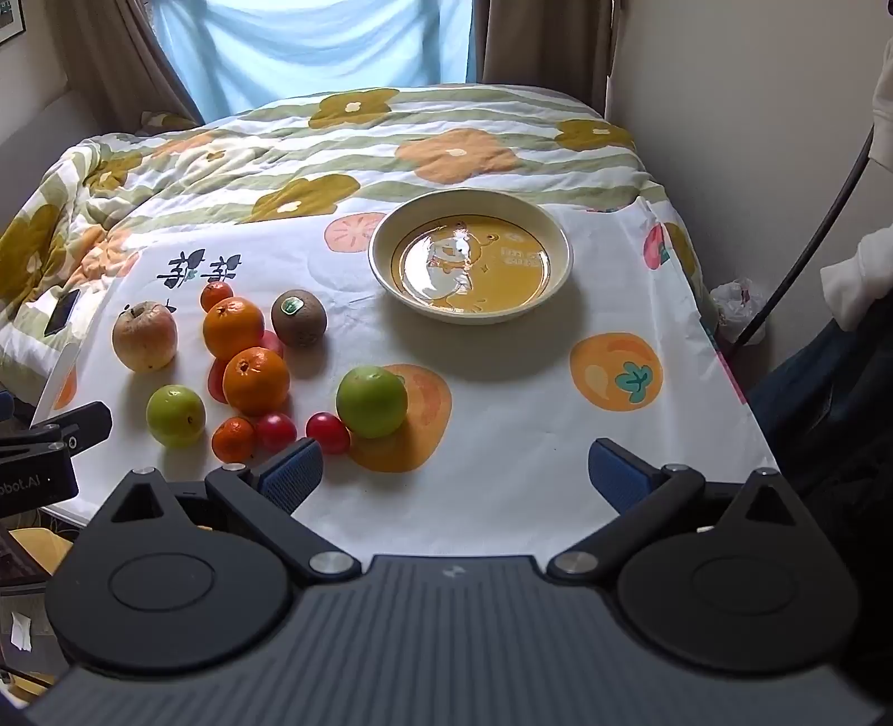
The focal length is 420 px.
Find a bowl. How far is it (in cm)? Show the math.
Location: (435, 258)
Edges: (368, 249), (571, 264)
Span in pixels = √((571 - 368)² + (264 - 249)²) = 204 px
Real span ≈ 19.8 cm
Distance from the camera = focal length · real span / span in pixels = 420 · 19.8 / 204 = 40.8 cm
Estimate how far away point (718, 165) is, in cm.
81.3
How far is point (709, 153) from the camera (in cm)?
83.4
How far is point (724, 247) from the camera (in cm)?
85.8
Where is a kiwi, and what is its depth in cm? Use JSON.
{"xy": [299, 316], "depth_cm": 34.7}
